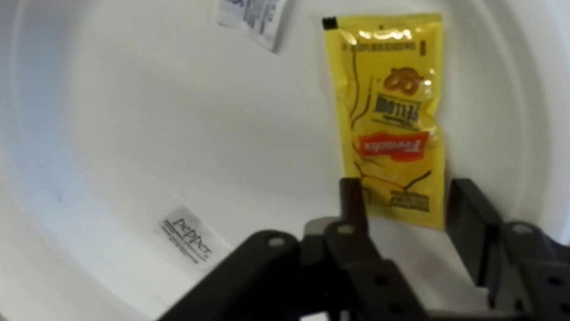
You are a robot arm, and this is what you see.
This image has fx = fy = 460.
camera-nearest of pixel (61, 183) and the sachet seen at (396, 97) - the sachet seen at (396, 97)
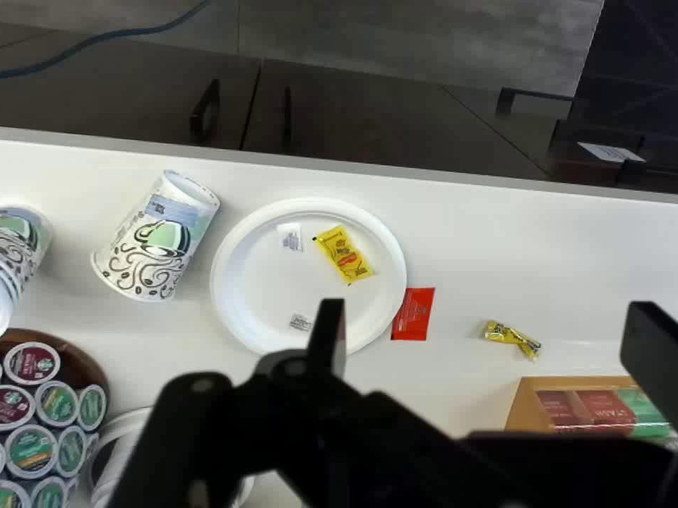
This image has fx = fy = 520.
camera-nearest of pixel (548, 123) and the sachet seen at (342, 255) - the sachet seen at (342, 255)
